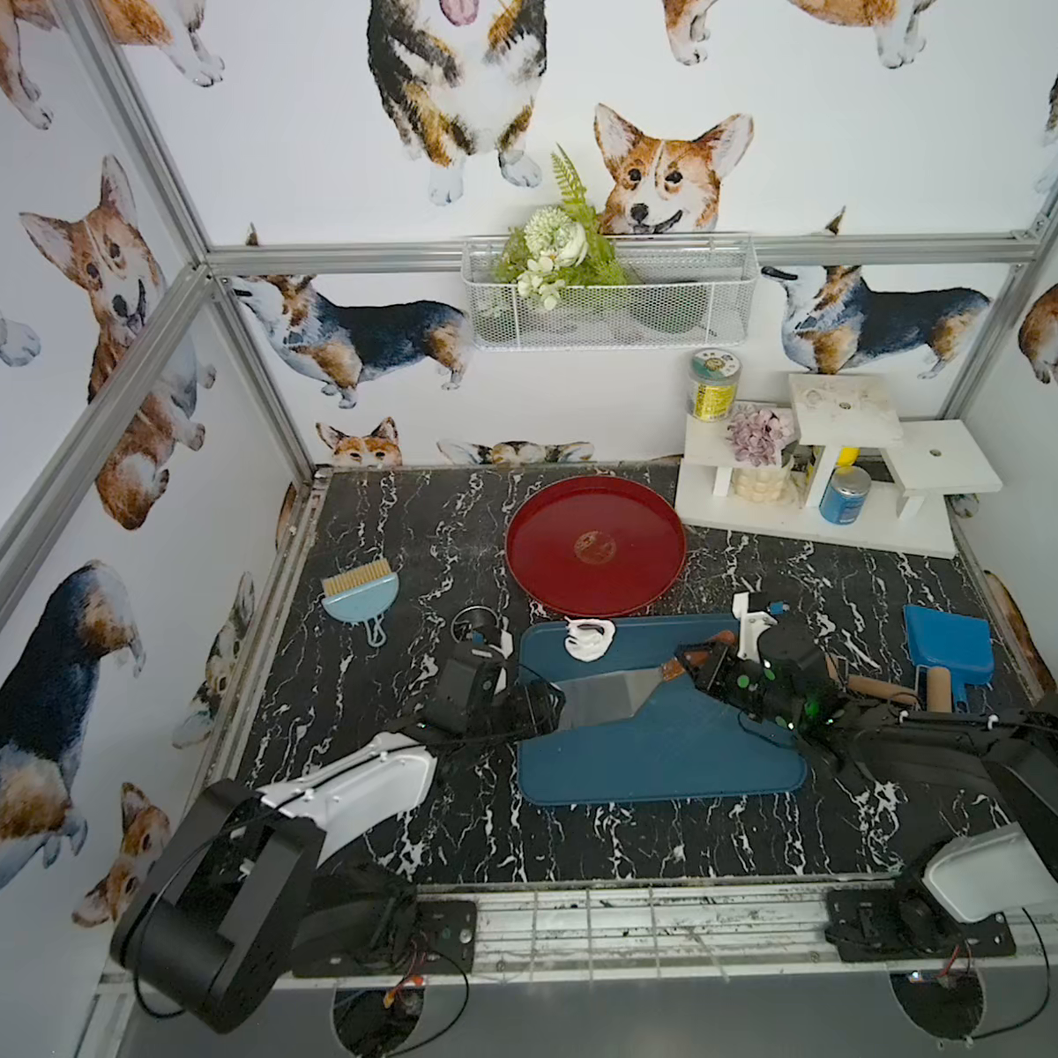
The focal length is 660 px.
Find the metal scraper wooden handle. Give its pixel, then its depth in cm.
(587, 702), 88.8 cm
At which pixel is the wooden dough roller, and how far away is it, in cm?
(939, 678), 93.6 cm
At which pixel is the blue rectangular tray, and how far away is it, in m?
(681, 744), 0.895 m
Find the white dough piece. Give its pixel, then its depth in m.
(587, 639), 0.988 m
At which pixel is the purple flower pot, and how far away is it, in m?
(763, 439), 0.967 m
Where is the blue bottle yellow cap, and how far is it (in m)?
(845, 495), 1.079 m
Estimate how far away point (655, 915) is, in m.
0.769
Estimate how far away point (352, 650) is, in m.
1.000
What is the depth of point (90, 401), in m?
0.728
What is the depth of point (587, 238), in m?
0.789
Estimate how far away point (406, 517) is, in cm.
116.7
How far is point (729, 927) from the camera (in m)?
0.767
